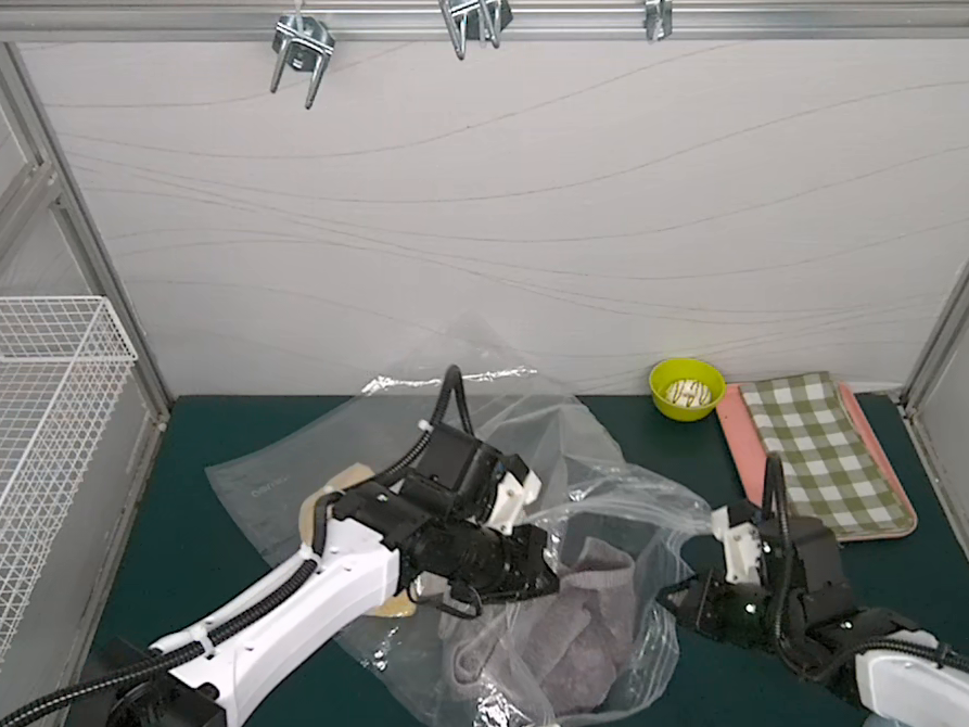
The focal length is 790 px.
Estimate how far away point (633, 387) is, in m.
1.254
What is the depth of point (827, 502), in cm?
110.8
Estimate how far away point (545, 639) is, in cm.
85.3
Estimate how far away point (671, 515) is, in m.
0.802
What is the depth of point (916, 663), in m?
0.594
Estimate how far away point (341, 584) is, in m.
0.553
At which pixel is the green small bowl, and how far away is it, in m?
(684, 388), 1.213 m
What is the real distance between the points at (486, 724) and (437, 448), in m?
0.301
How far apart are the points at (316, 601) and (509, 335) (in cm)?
71.9
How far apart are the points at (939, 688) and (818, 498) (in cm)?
57.4
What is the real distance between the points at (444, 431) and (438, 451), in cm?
1.8
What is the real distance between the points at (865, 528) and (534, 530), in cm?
56.5
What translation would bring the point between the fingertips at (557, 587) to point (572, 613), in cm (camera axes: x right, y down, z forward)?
1.8, 3.3, 3.1
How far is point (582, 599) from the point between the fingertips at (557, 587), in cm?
5.3
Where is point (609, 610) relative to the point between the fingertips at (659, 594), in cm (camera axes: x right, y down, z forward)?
-5.7, 1.7, -0.6
